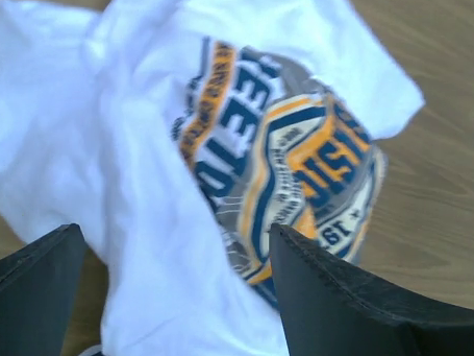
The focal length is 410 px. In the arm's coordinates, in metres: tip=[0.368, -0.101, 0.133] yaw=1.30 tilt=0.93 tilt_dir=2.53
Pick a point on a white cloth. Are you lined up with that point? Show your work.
White cloth: at (85, 86)
Where the gripper would land, going straight down: (130, 216)
Gap right in the picture: about -0.014 m
Gap up in the picture: about 0.074 m
Picture right, in the arm's axes = (cos(yaw), sin(yaw)) = (cos(1.30), sin(1.30)) = (0.267, 0.964)
Picture up, in the arm's axes = (-sin(yaw), cos(yaw)) = (-0.964, 0.267)
Move = gap right * picture right + gap up * picture up = -0.014 * (0.267, 0.964) + 0.074 * (-0.964, 0.267) = (-0.075, 0.006) m
Goal = tip + move = (0.368, -0.101) + (-0.075, 0.006) = (0.293, -0.095) m
Length of the move = sqrt((-0.075)^2 + 0.006^2) = 0.075 m
Lined up (within 0.02 m)? 0.075 >= 0.02, so no
